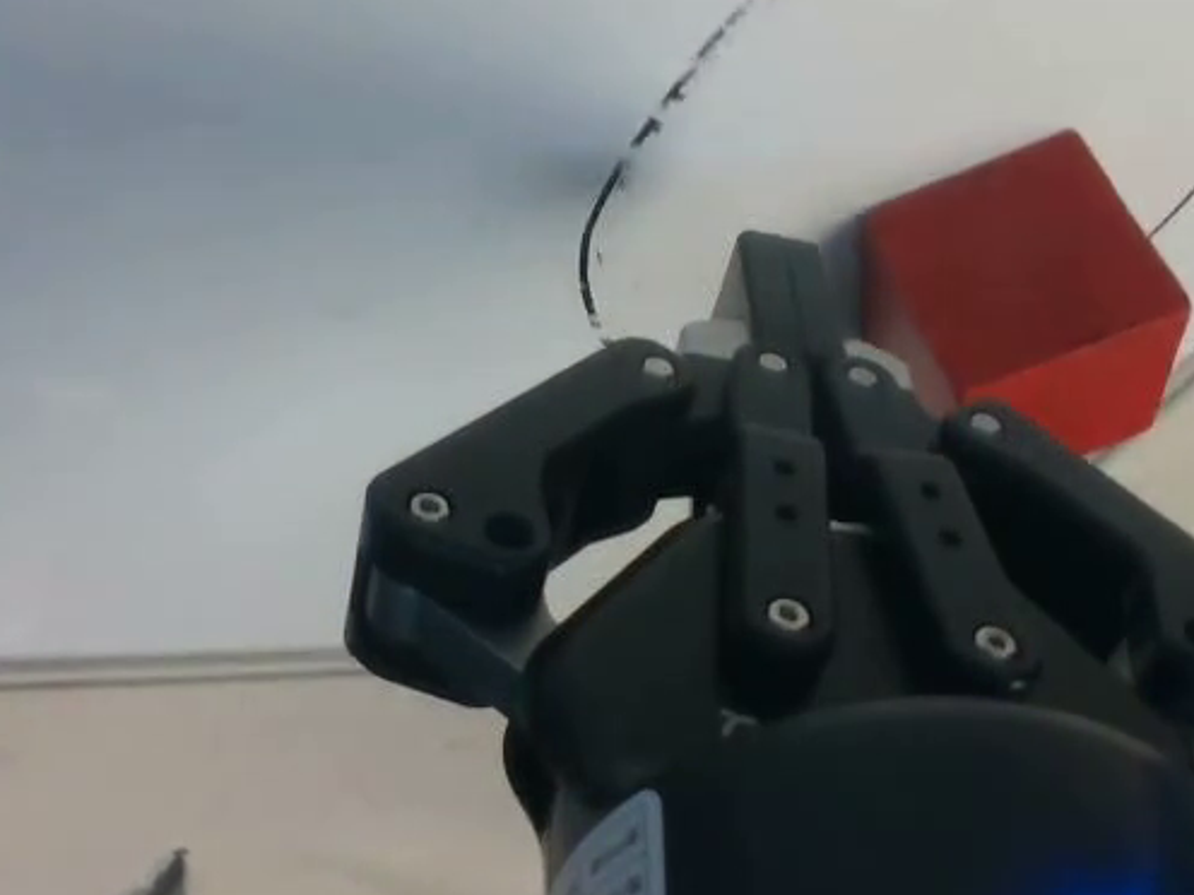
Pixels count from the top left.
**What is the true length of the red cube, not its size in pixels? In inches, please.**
Best guess, 2.7 inches.

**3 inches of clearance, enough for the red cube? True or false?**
True

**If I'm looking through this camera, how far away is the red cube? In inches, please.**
The depth is 11.4 inches.

